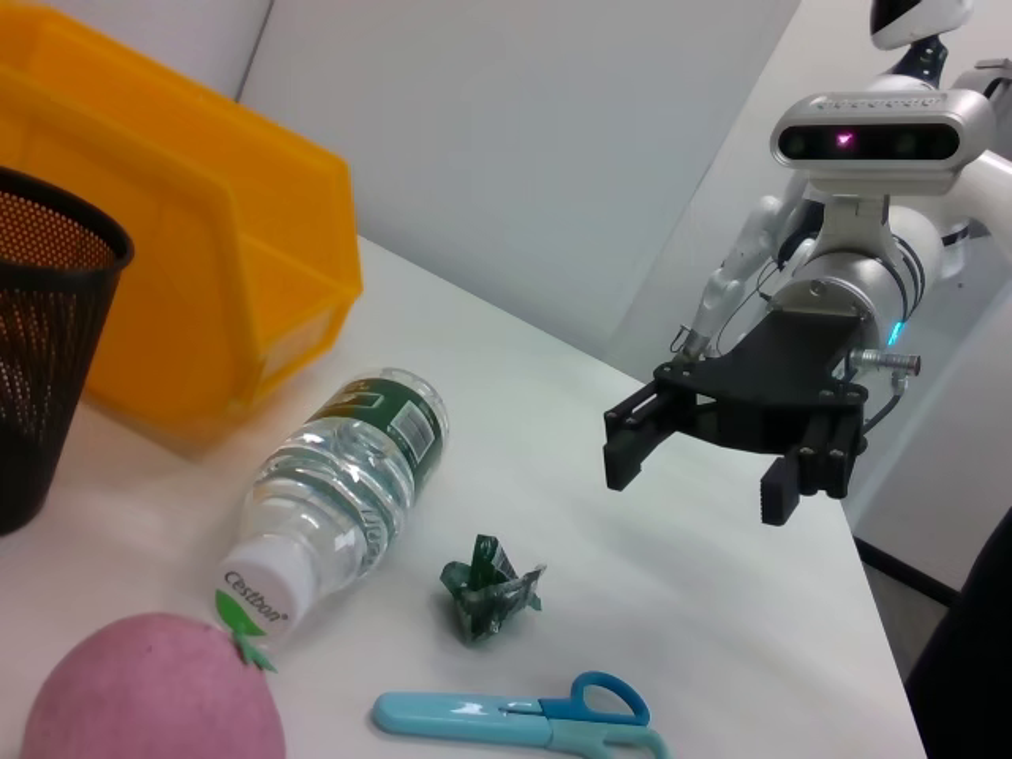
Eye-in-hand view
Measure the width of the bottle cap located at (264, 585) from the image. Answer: I'd say 3.2 centimeters.
